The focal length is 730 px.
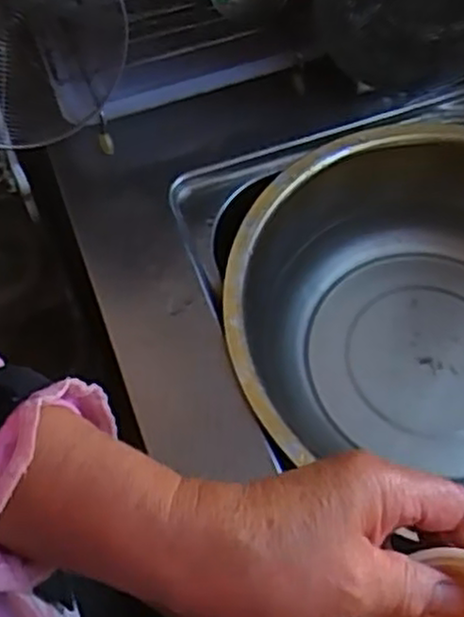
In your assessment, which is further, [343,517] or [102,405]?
[102,405]

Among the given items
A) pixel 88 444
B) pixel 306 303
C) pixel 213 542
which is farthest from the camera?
pixel 306 303

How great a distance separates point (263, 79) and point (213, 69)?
0.161 feet

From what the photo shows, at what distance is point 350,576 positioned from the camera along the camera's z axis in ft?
0.850

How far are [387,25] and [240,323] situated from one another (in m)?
0.300

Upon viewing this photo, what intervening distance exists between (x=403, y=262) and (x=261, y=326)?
18.9 cm

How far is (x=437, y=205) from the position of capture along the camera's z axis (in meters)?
0.728

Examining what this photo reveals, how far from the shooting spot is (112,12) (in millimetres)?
661

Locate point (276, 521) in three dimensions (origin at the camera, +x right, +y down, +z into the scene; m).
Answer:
(0.016, 0.076, 0.264)

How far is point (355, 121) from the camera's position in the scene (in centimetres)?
70.1

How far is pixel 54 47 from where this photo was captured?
2.040ft

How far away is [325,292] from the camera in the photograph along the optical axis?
2.391 ft

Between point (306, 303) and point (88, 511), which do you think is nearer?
point (88, 511)

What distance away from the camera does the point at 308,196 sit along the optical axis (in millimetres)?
694

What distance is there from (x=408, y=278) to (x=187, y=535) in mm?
528

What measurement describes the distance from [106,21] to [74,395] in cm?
47.2

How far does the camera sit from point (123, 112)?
65.7cm

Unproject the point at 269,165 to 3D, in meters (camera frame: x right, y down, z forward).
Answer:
(0.035, -0.137, 0.688)

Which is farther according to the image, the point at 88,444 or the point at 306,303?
the point at 306,303

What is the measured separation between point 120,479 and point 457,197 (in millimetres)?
547

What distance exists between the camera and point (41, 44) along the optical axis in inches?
24.35

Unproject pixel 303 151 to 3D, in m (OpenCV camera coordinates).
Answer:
(0.068, -0.151, 0.691)

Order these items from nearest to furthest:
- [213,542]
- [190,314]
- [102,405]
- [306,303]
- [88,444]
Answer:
1. [213,542]
2. [88,444]
3. [102,405]
4. [190,314]
5. [306,303]
